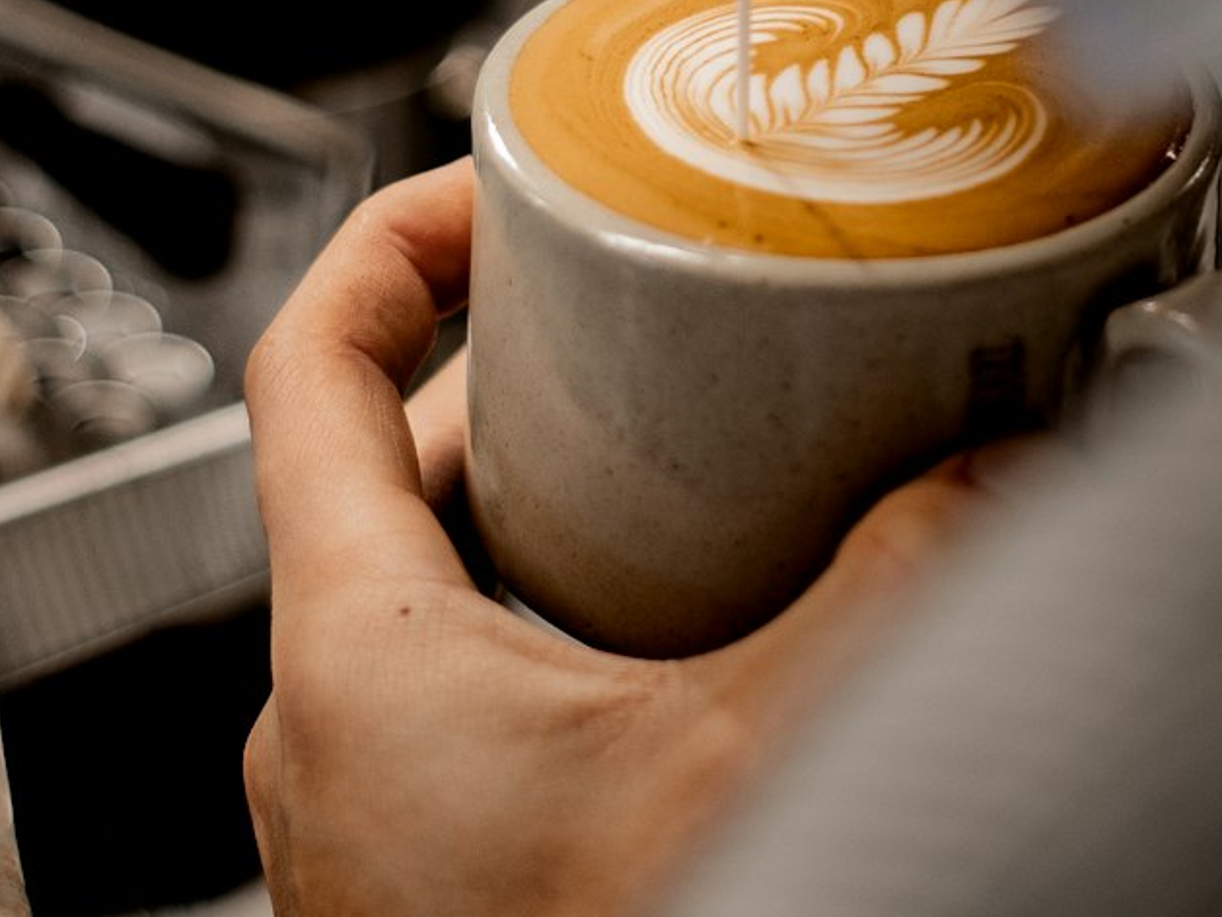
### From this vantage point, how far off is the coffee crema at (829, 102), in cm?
48.0 centimeters

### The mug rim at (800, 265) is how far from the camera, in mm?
432 millimeters

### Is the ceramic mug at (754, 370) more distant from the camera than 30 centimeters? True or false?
true

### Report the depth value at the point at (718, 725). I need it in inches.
16.6 inches

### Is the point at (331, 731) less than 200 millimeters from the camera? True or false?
false

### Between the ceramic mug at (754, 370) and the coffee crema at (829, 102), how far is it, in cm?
5.6 centimeters

